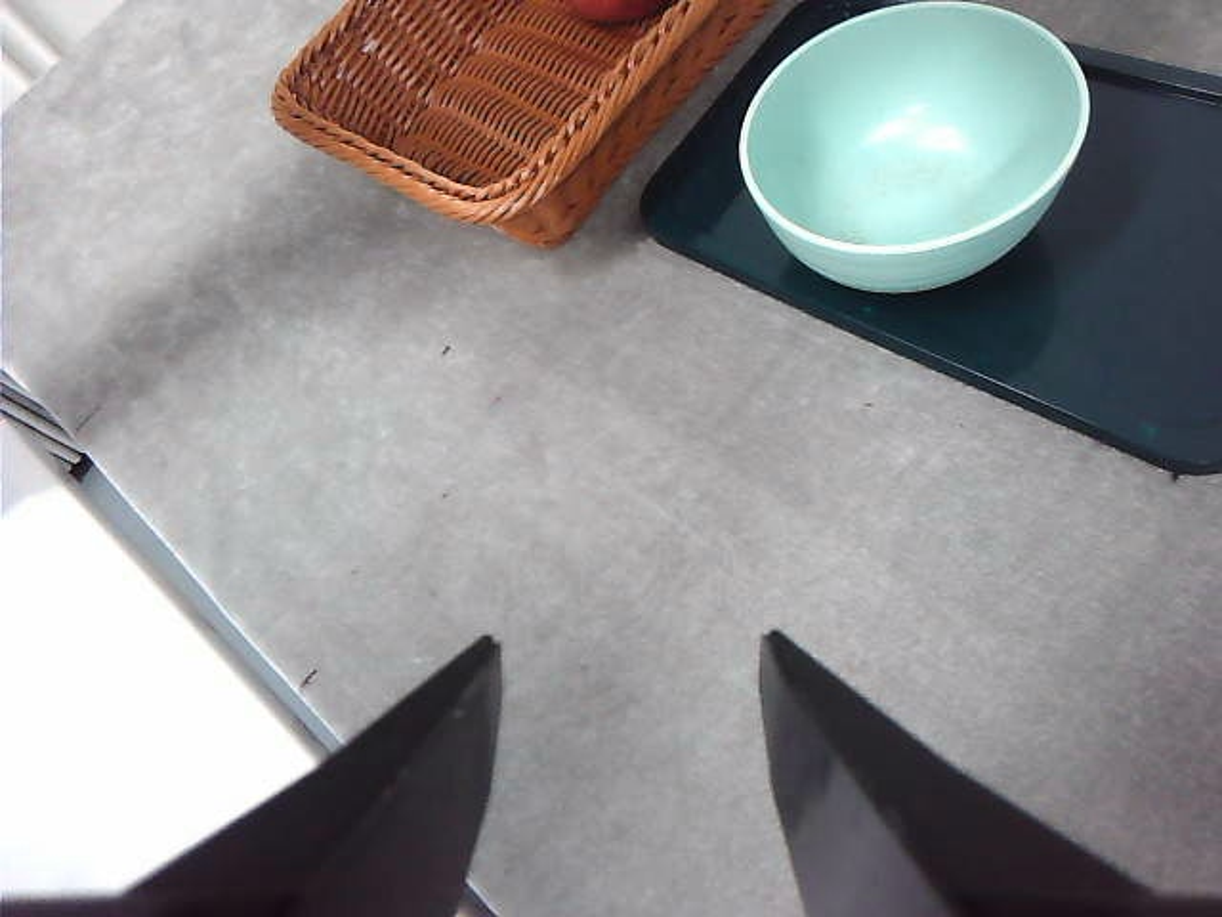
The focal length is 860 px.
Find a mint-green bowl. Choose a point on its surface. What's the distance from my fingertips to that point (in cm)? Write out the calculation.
Where the fingertips would meet: pixel (633, 662), depth ≈ 12.3 cm
Mint-green bowl: pixel (913, 138), depth ≈ 36.6 cm
Ahead = object depth - fingertip depth = 36.6 - 12.3 = 24.3 cm
Right of the fingertips ≈ 12.1 cm
Down from the fingertips ≈ -16.4 cm
Total distance = √(ahead² + right² + down²) = √(24.3² + 12.1² + (-16.4)²) = 31.7 cm
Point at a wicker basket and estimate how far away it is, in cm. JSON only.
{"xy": [493, 109], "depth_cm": 45.9}
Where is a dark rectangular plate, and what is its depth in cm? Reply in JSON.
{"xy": [1093, 325], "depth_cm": 31.6}
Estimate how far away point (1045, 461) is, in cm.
30.2
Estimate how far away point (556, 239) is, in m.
0.41
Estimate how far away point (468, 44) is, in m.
0.48
